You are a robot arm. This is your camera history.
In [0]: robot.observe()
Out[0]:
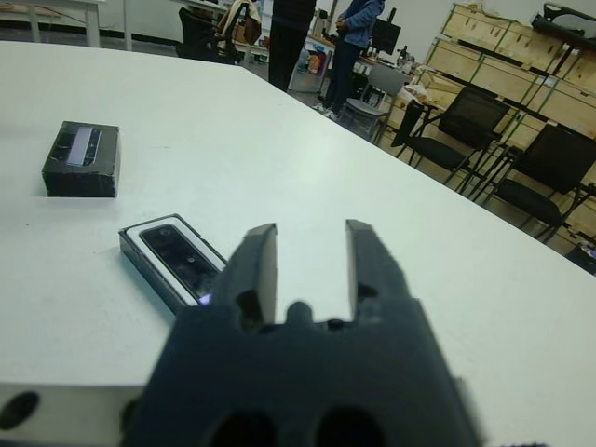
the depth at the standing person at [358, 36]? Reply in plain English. The camera is 2.48 m from the standing person at [358, 36].
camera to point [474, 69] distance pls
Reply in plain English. Depth: 2.56 m.
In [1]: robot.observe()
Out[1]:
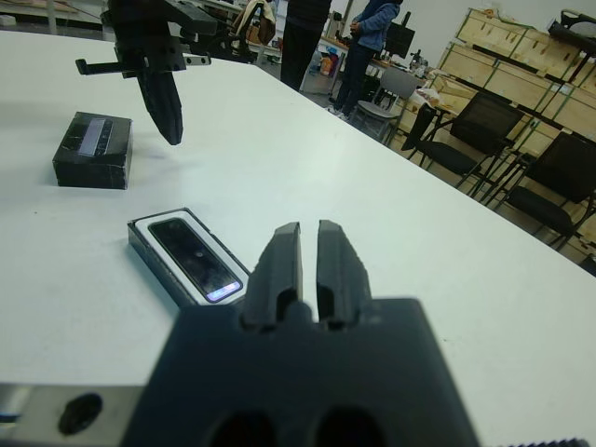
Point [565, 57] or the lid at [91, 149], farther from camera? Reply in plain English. Point [565, 57] is more distant.
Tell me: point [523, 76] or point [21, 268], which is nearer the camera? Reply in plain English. Point [21, 268] is closest.
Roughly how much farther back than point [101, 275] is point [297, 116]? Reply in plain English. It's 0.43 m deeper.
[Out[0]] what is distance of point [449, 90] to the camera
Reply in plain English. 2.68 m.
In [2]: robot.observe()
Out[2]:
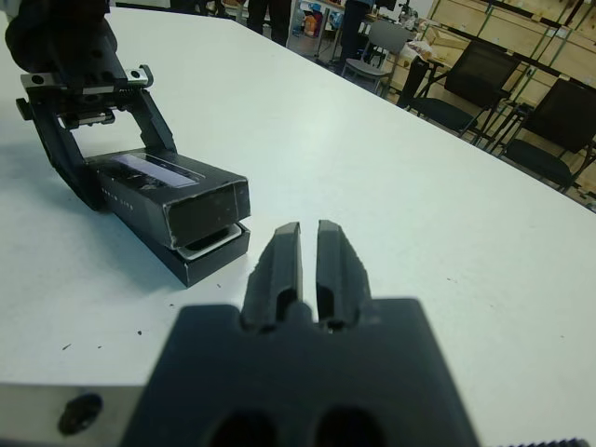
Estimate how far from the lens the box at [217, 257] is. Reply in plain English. Looks like 0.17 m.
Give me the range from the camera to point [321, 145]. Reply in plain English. 0.36 m or so.
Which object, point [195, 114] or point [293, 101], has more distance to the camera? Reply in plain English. The more distant is point [293, 101].
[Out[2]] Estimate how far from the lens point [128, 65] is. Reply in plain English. 0.38 m from the camera.
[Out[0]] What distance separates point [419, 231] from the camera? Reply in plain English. Maybe 0.41 m.
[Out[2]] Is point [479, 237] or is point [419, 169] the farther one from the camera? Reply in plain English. I think point [419, 169].
